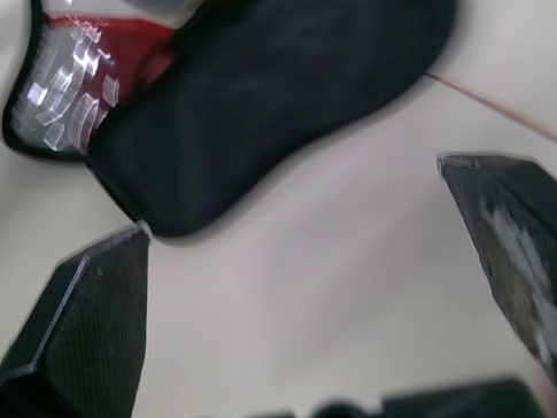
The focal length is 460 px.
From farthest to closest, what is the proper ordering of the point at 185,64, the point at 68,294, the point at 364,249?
the point at 185,64, the point at 364,249, the point at 68,294

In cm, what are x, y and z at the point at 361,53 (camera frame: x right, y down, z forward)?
(5.2, -9.9, 28.5)

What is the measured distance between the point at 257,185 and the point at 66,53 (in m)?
0.196

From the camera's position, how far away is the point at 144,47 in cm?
31.7

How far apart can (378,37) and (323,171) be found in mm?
107

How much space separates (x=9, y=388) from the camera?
0.059 meters

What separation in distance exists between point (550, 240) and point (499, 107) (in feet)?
0.692

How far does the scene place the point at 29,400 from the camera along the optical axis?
6.1 cm

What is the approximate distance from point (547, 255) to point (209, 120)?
230 millimetres

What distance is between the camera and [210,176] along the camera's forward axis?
0.248 meters

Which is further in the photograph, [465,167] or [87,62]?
[87,62]

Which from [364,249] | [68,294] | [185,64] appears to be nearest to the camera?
[68,294]

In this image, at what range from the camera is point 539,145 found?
23.4cm

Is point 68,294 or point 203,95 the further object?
point 203,95

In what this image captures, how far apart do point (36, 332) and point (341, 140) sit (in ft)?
0.703

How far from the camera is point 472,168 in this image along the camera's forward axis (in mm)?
86

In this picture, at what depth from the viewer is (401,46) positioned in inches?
11.20

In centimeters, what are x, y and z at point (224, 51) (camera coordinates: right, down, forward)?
(-3.7, -10.9, 30.5)

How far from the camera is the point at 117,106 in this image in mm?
296

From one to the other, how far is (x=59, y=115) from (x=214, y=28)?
0.126 meters

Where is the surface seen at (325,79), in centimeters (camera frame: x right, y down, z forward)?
(2.9, -7.9, 27.7)

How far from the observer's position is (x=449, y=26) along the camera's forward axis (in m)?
0.288

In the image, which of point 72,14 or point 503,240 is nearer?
point 503,240
